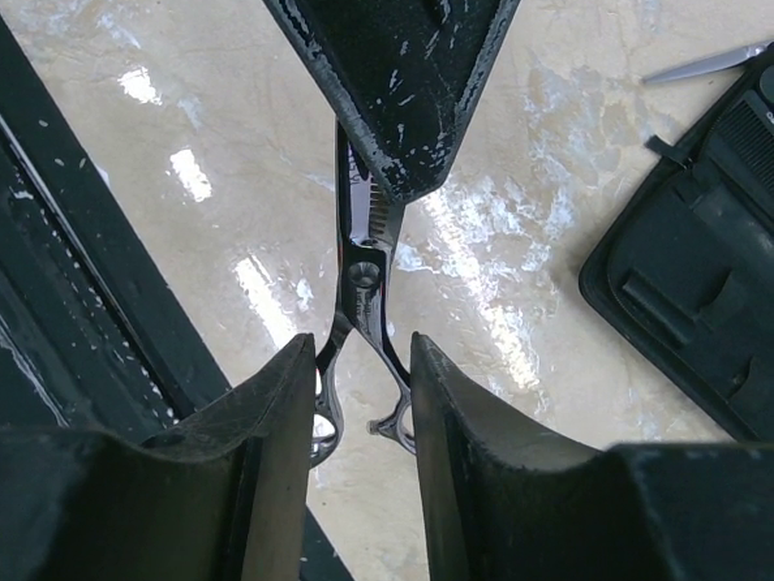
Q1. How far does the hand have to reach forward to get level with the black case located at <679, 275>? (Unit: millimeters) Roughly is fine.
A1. 123 mm

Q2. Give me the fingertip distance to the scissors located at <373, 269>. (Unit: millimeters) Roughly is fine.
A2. 34 mm

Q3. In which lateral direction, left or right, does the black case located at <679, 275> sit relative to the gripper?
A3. right

